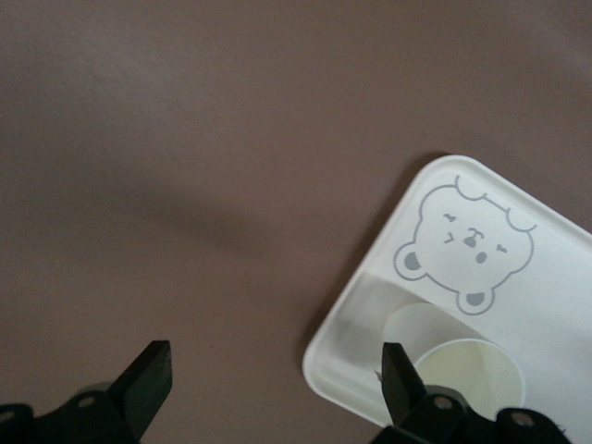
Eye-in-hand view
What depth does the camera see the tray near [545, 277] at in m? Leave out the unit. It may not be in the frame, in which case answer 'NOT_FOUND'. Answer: 0.292
